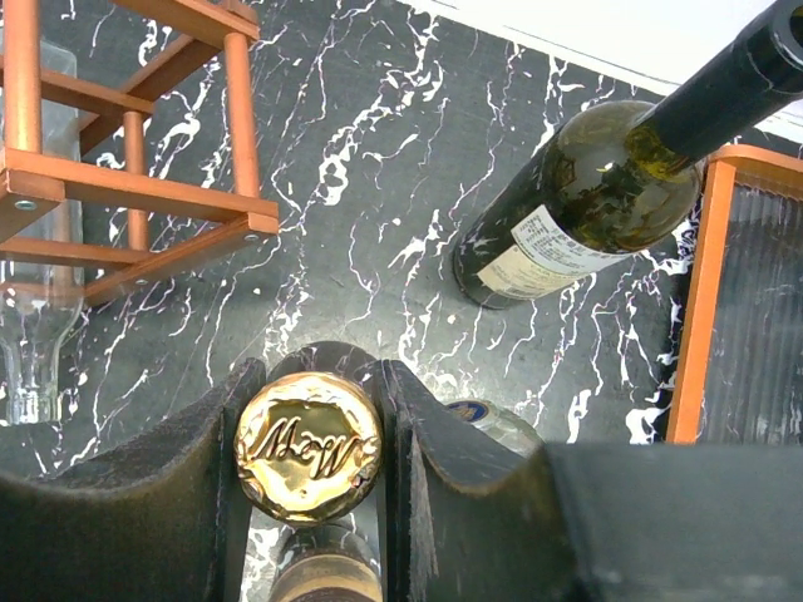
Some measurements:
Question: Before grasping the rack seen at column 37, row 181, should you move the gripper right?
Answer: no

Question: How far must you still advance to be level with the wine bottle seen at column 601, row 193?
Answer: 11.4 cm

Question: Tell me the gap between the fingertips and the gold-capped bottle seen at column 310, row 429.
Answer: 4.8 cm

